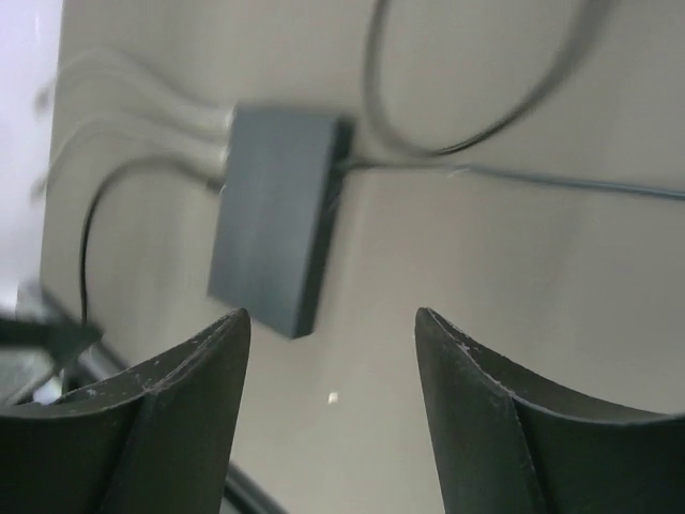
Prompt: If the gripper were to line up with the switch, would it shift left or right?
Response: left

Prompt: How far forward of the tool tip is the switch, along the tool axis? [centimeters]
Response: ~12.2 centimeters

